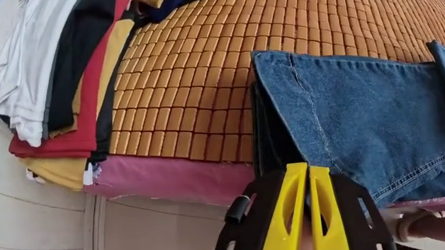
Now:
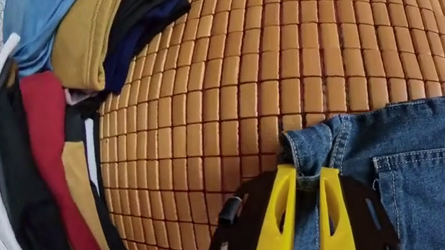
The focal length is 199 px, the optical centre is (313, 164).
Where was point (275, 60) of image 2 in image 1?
[271, 17]
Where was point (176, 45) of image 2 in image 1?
[210, 5]
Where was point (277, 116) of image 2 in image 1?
[267, 37]
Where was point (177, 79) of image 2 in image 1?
[208, 19]
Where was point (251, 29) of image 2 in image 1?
[259, 6]
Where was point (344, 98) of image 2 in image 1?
[306, 35]
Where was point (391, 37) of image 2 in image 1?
[336, 19]
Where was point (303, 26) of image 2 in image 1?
[288, 8]
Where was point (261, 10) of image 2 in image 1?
out of view
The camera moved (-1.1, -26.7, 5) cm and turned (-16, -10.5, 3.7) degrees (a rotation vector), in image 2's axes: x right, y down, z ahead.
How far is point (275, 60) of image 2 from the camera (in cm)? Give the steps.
Same point in image 1: (271, 17)
Lens distortion: too large to triangulate
Depth by eye ~ 21.4 cm
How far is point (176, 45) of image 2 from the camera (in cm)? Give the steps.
Same point in image 1: (210, 5)
Lens distortion: too large to triangulate
Depth by eye ~ 21.7 cm
